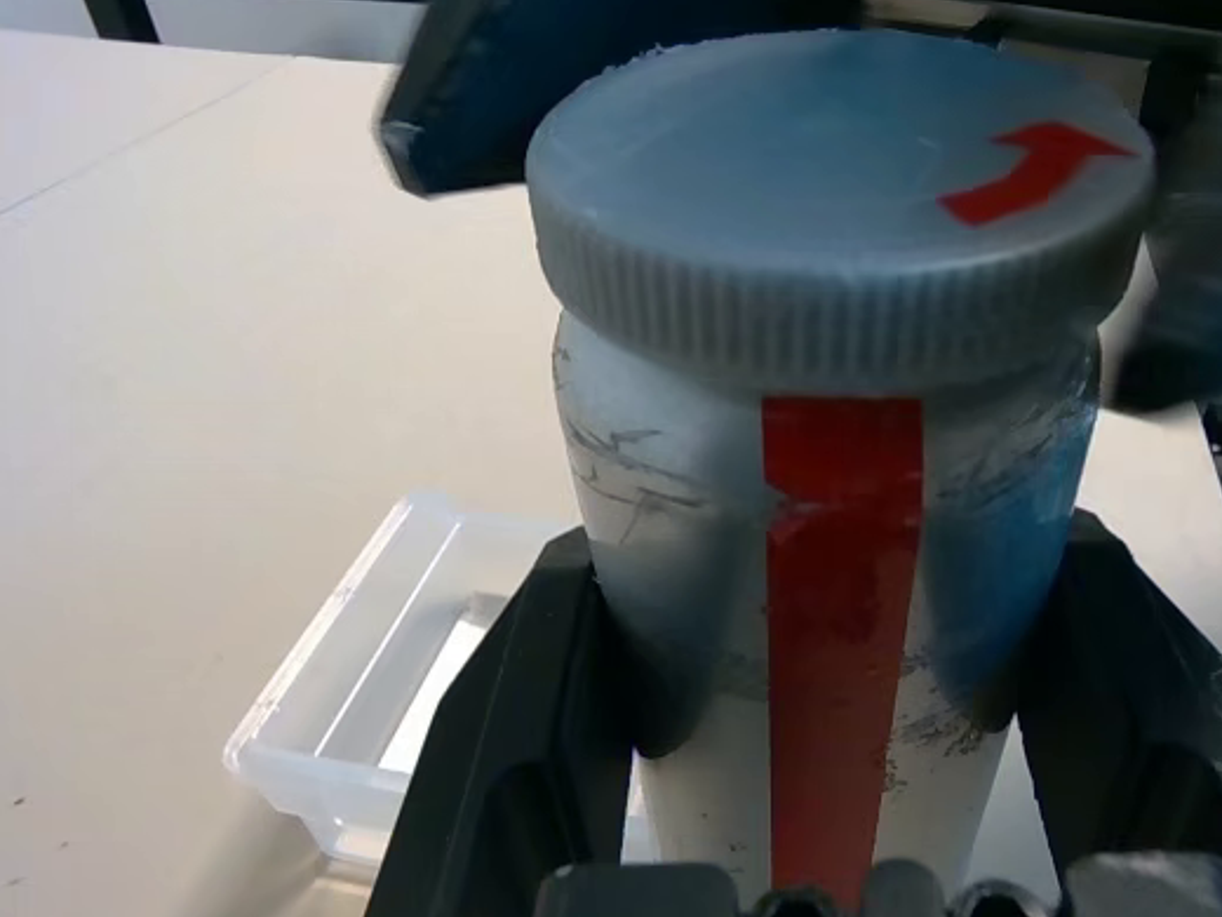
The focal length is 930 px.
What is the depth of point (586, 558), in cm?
10.3
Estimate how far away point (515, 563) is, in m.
0.28
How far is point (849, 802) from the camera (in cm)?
9.8
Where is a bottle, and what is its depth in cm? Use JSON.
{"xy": [818, 614], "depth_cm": 8.1}
